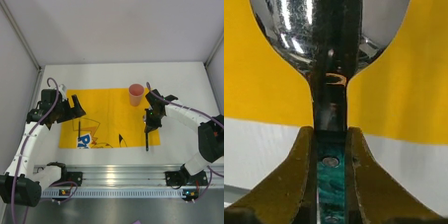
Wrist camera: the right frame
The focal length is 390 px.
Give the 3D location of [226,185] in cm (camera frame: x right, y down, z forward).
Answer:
(-9.0, 5.9, 32.4)

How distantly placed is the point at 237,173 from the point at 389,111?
148mm

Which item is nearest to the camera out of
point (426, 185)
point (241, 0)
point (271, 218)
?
point (271, 218)

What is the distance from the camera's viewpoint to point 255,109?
0.766 feet

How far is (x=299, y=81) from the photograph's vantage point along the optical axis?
205mm

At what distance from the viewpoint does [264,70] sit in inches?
8.09

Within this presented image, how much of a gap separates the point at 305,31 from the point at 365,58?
0.019m

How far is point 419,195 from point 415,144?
55 mm

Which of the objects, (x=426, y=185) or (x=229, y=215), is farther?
(x=426, y=185)

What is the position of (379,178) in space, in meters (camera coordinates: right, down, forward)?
(0.011, 0.016, 0.096)

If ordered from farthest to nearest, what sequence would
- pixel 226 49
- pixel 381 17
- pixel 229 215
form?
pixel 226 49
pixel 381 17
pixel 229 215

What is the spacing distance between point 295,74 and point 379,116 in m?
0.050

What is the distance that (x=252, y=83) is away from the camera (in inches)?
8.49

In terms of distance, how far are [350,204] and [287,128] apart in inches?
6.46

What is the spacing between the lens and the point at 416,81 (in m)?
0.185

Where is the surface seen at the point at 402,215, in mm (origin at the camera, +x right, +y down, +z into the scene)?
(13, 19, 74)

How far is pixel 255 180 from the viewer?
302 mm

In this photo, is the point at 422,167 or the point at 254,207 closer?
the point at 254,207

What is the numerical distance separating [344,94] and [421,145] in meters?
0.118

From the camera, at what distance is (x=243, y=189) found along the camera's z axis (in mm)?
319

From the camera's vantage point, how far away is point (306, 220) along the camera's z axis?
0.069 metres

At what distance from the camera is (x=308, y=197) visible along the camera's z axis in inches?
3.37

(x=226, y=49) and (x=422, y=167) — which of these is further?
(x=422, y=167)
